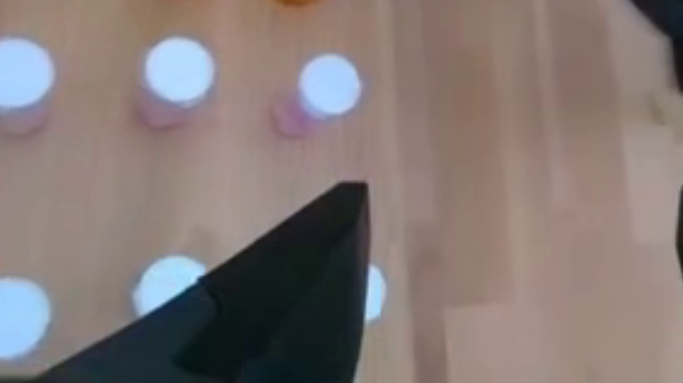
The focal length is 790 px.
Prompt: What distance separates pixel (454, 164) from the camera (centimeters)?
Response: 46.9

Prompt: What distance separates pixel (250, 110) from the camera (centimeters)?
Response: 39.0

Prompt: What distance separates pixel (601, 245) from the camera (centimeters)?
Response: 49.2

